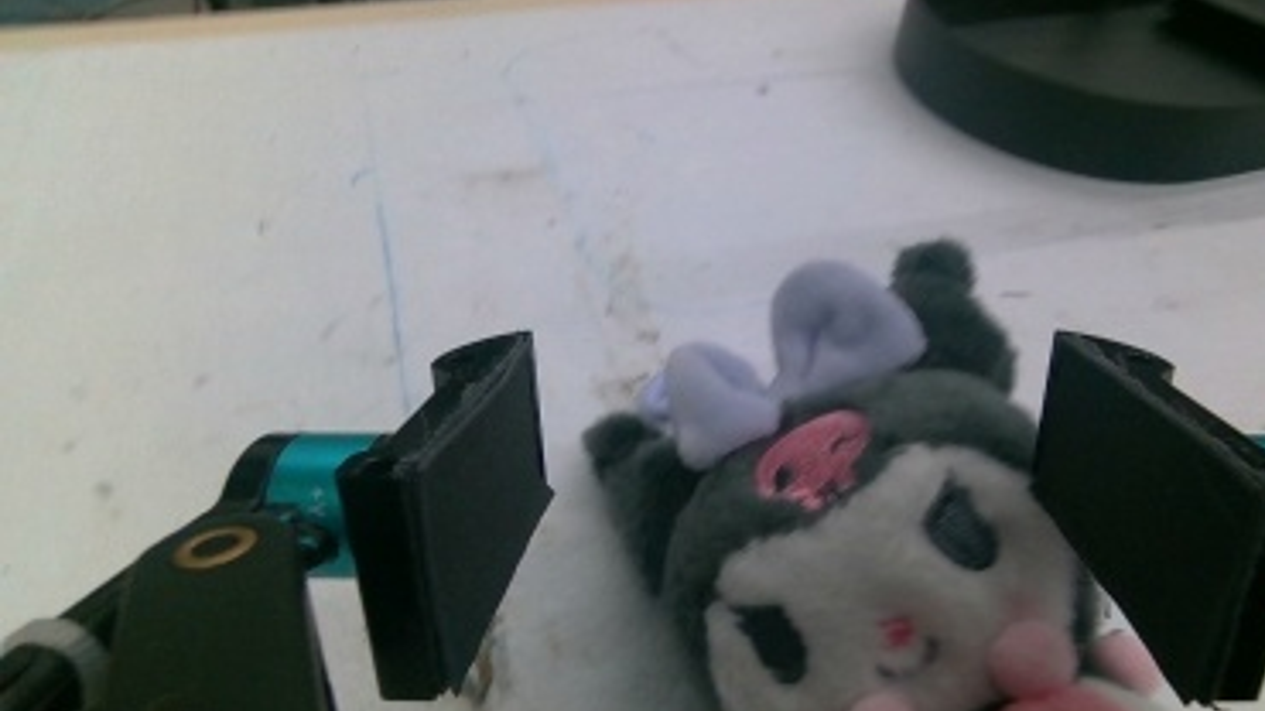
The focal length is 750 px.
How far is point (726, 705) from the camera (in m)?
0.107
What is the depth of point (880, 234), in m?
0.233
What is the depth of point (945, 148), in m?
0.270
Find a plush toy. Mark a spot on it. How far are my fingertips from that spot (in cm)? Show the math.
Where the fingertips would meet: at (788, 422), depth ≈ 11.4 cm
Plush toy: at (873, 586), depth ≈ 9.9 cm
Forward = object depth - fingertip depth = 9.9 - 11.4 = -1.5 cm
Right of the fingertips ≈ 1.0 cm
Down from the fingertips ≈ 2.1 cm
Straight-line distance = √(forward² + right² + down²) = √((-1.5)² + 1.0² + 2.1²) = 2.8 cm
